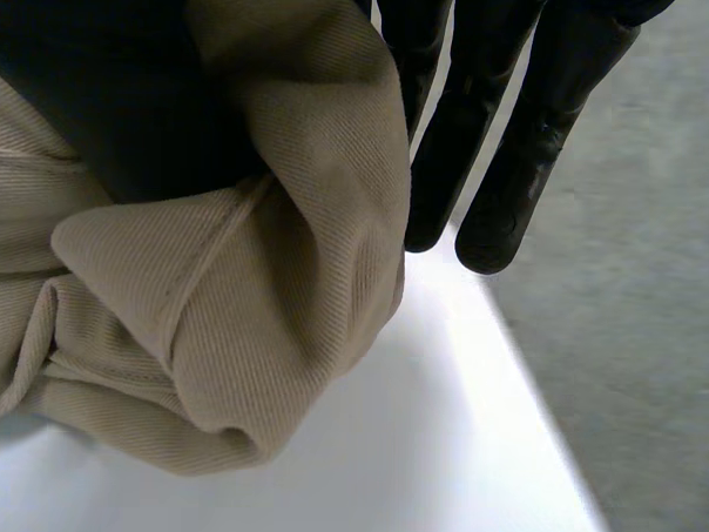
Identify whichever of pixel (633, 197) and pixel (565, 411) lies farther from the camera. Answer: pixel (565, 411)
How far does the camera sit from pixel (677, 249), in centimeters? Answer: 51.5
farther from camera: pixel (682, 355) or pixel (684, 76)? Answer: pixel (682, 355)
Along the viewing direction, how far away is pixel (613, 444), in centimeters? Answer: 62.2
How much distance separates the camera from pixel (568, 372), in centimeters? Answer: 58.4
